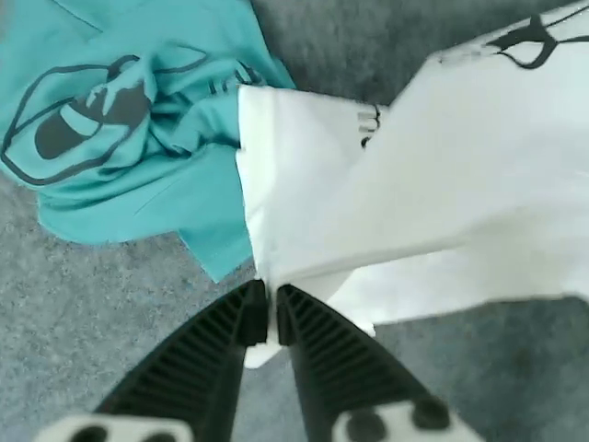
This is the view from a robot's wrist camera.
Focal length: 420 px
Could you estimate how far the point at (x=89, y=298) is from the camera? A rough figure will do.
Answer:
Around 28 centimeters
What's the range from the camera to the point at (x=101, y=419)? A rough figure will do.
Answer:
Around 7 centimeters
What's the depth to the point at (x=456, y=177)? A rough figure will do.
Answer:
Around 17 centimeters
How much distance separates the camera from the point at (x=27, y=376)? A rough figure will do.
Answer:
Around 29 centimeters
i need the depth for the point at (x=556, y=366)
A rough figure will do.
Answer:
Around 25 centimeters
How far does the camera sit from the point at (x=162, y=273)? A rough figure will do.
Answer:
Around 27 centimeters
